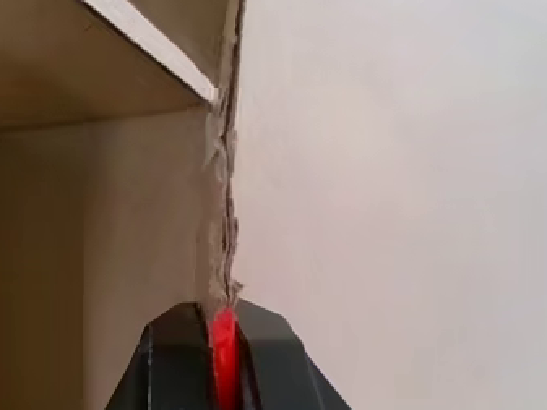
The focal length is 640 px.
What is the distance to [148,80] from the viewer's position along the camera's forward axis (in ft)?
0.40

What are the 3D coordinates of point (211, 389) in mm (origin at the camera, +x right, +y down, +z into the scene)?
(-6, 19, 66)

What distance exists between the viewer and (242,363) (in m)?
0.07

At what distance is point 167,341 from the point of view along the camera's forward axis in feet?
0.24

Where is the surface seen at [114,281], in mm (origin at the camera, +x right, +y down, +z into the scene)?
(-32, 15, 127)

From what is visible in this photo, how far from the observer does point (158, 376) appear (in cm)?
6.6

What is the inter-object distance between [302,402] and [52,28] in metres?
0.08

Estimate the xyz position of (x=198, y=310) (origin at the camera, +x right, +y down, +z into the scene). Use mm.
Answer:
(-10, 14, 82)

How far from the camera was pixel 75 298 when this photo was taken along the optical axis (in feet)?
0.42

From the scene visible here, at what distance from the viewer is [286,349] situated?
0.240 ft

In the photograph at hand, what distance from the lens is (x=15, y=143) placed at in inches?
5.43

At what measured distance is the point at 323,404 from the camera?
0.07 meters

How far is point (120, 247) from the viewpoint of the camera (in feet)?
0.42
